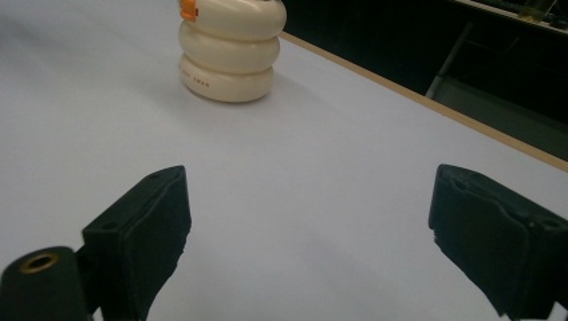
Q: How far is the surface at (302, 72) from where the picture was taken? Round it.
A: Approximately 42 centimeters
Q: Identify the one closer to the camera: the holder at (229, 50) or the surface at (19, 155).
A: The surface at (19, 155)
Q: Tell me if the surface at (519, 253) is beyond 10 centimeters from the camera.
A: No
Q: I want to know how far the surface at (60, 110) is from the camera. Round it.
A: Approximately 24 centimeters
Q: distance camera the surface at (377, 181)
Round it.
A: Approximately 26 centimeters
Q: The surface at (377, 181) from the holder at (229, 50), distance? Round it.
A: Approximately 18 centimeters
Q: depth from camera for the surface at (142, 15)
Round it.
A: Approximately 46 centimeters
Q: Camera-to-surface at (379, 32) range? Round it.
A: Approximately 153 centimeters
